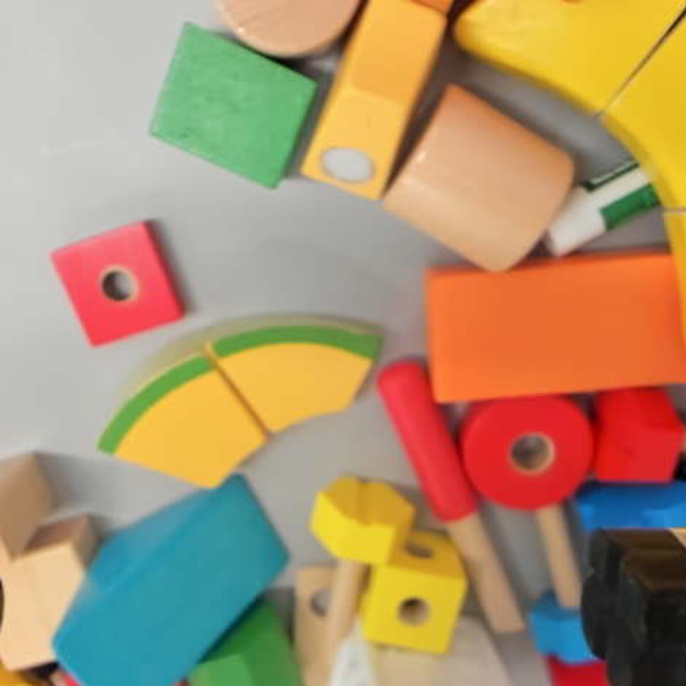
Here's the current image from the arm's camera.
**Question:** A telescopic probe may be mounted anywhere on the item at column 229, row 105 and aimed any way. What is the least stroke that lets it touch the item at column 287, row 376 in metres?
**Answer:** 0.05

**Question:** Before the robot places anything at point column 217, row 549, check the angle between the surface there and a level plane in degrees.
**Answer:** 51

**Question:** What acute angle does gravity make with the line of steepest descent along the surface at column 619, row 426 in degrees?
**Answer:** 12

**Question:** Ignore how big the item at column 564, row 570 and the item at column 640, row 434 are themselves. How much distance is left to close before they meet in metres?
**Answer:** 0.02

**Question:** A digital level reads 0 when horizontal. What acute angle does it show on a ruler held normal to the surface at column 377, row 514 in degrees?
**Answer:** 2

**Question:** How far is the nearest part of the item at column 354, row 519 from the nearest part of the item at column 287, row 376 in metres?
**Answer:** 0.03

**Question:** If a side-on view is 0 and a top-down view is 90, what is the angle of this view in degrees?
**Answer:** 73

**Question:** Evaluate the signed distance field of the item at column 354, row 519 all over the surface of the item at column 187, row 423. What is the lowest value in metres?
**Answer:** 0.03

